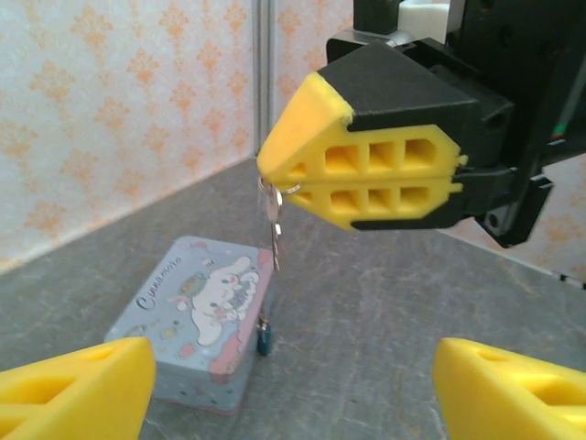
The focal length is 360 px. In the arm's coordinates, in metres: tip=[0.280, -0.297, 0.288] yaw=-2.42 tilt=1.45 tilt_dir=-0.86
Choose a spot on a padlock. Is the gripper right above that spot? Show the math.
Padlock: at (263, 337)
Going straight down, the gripper lands: below the image
Offset right in the image ~ -0.019 m
Offset up in the image ~ 0.199 m
Image right, in the arm's axes = (cos(yaw), sin(yaw)) = (cos(-2.42), sin(-2.42)) = (-0.751, -0.661)
Image up, in the arm's axes = (-sin(yaw), cos(yaw)) = (0.661, -0.751)
Move = offset right * image right + offset up * image up = -0.019 * (-0.751, -0.661) + 0.199 * (0.661, -0.751) = (0.146, -0.137) m
Goal = tip + move = (0.280, -0.297) + (0.146, -0.137) = (0.426, -0.434) m
Length of the move = sqrt(0.146**2 + (-0.137)**2) = 0.200 m
Lined up (within 0.02 m)? 0.200 >= 0.02, so no
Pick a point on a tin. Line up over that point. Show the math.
Tin: at (197, 312)
Going straight down, the gripper lands: below the image
Offset right in the image ~ -0.084 m
Offset up in the image ~ 0.190 m
Image right, in the arm's axes = (cos(yaw), sin(yaw)) = (cos(-2.42), sin(-2.42)) = (-0.751, -0.661)
Image up, in the arm's axes = (-sin(yaw), cos(yaw)) = (0.661, -0.751)
Move = offset right * image right + offset up * image up = -0.084 * (-0.751, -0.661) + 0.190 * (0.661, -0.751) = (0.189, -0.087) m
Goal = tip + move = (0.280, -0.297) + (0.189, -0.087) = (0.469, -0.384) m
Length of the move = sqrt(0.189**2 + (-0.087)**2) = 0.208 m
Lined up already (within 0.02 m)? 0.208 >= 0.02, so no
